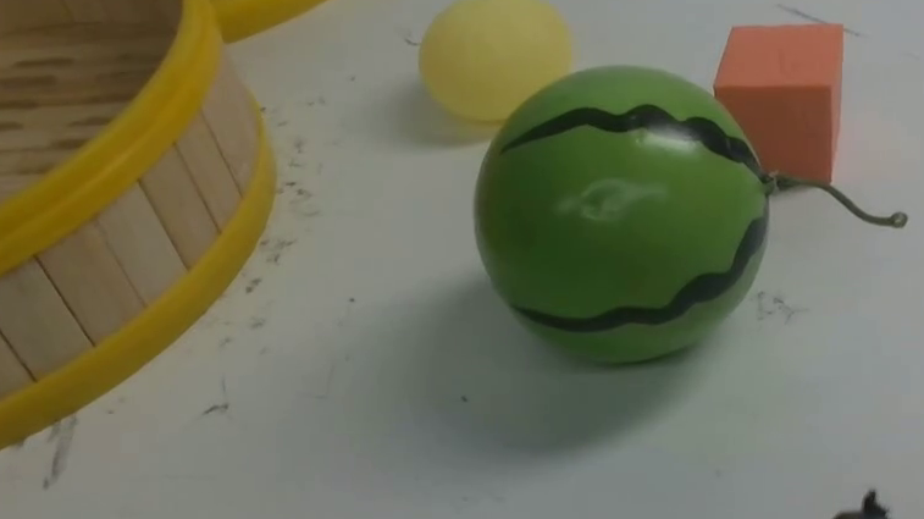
Query: Tell me if the green watermelon ball would slide into a 50 millimetres opening without touching the sides.
Result: nope
Query: What depth does the camera see the green watermelon ball at?
Result: 255 millimetres
Query: Give the depth of the smooth pale yellow bun relative to the camera.
Result: 380 millimetres
